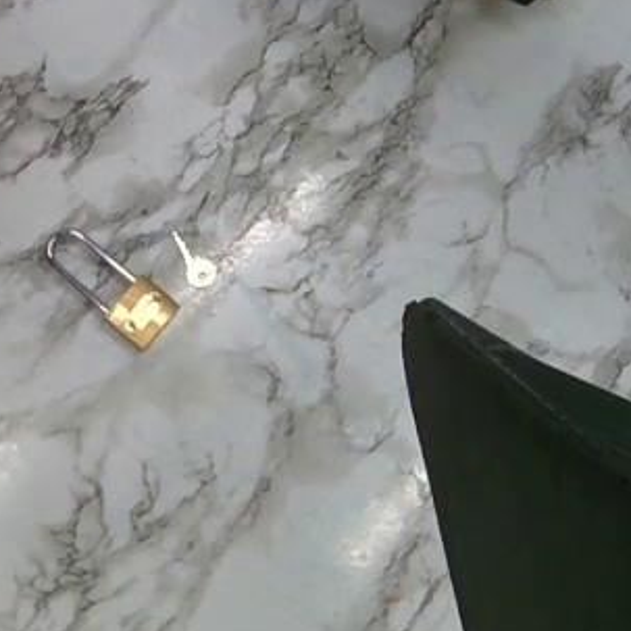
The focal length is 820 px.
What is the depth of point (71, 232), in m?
0.421
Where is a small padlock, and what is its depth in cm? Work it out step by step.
Location: (146, 307)
Edges: (51, 238), (161, 328)
Size in pixels = √((161 - 51)² + (328 - 238)²) = 142 px
Actual size ≈ 7.4 cm
Distance from the camera = focal length · actual size / size in pixels = 820 · 7.4 / 142 = 42.7 cm
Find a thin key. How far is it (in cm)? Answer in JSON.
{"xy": [203, 271], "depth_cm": 43.0}
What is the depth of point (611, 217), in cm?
48.4
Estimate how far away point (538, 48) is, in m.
0.516
